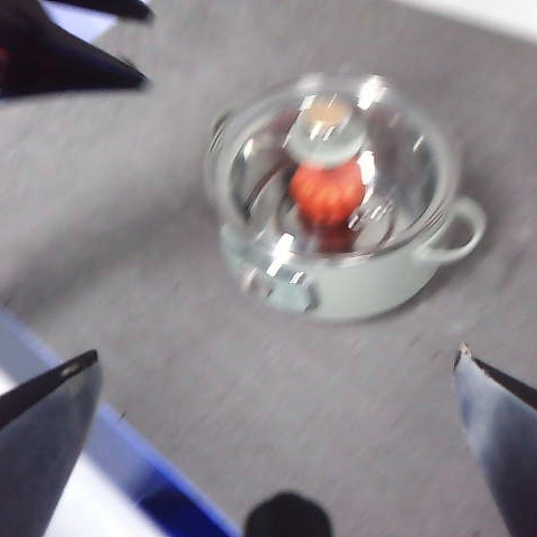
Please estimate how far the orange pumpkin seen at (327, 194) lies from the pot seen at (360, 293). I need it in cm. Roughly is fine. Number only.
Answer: 11
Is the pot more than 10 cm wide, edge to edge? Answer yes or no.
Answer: Yes.
